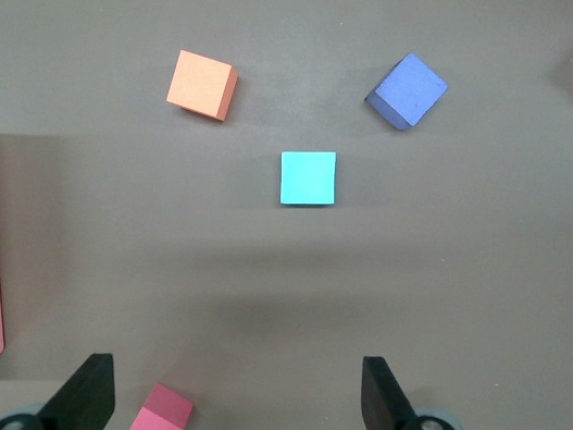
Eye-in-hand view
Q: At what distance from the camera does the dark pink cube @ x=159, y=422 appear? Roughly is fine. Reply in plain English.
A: Somewhere near 510 mm.
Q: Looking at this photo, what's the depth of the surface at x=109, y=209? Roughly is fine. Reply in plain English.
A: The surface at x=109, y=209 sits about 539 mm away.
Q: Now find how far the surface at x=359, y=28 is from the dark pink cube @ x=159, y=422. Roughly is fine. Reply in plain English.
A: Close to 542 mm.
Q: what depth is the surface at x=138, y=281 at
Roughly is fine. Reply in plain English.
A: 551 mm from the camera.
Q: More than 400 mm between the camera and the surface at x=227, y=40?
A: Yep
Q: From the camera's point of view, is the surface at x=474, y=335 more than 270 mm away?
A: Yep
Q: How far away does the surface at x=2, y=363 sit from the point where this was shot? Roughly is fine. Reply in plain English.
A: Depth: 562 mm.
